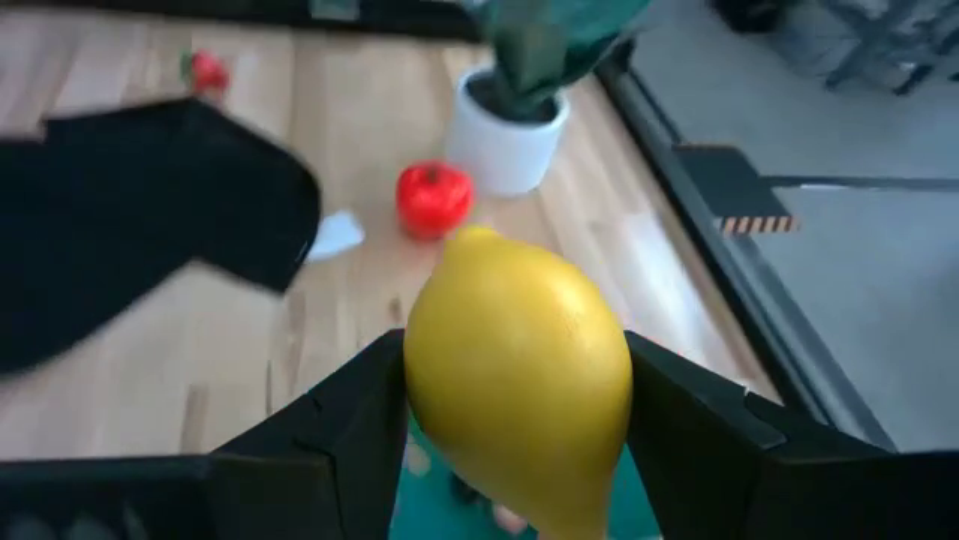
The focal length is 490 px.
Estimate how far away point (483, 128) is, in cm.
38.6
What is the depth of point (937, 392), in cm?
154.1
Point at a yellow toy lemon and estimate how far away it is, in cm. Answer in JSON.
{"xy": [514, 342], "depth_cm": 8.1}
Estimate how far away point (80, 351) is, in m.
0.285
